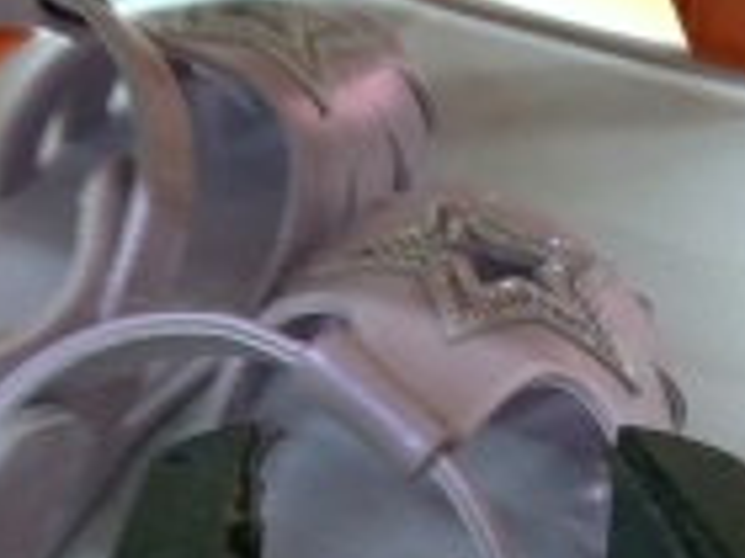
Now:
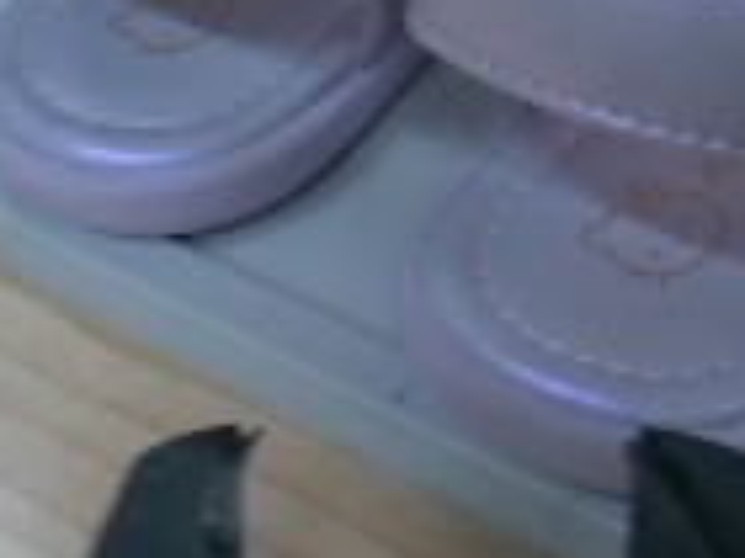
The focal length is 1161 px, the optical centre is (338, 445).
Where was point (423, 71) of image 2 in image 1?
[103, 496]
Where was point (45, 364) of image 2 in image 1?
out of view
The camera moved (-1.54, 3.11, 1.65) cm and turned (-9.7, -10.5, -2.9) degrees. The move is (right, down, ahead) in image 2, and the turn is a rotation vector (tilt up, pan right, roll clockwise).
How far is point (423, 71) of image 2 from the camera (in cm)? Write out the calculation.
Same point in image 1: (103, 496)
Lens distortion: small
With the camera's turn undone = (103, 496) rotated by (9.7, 10.5, 2.9) degrees = (321, 293)
Parallax in y = 293 - 71 = 222 px
Pixels from centre = 293 - 445 = -152 px
Depth = (focal length · move down - pixels from centre · move ahead) / parallax = (1161 · 3.11 - (-152) · 1.65) / 222 = (3610.71 - (-250.8)) / 222 = 3861.51 / 222 = 17.4 cm
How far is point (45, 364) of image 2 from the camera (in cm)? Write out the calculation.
Same point in image 1: out of view, so can't triangulate
Depth by eye ≈ 16.1 cm
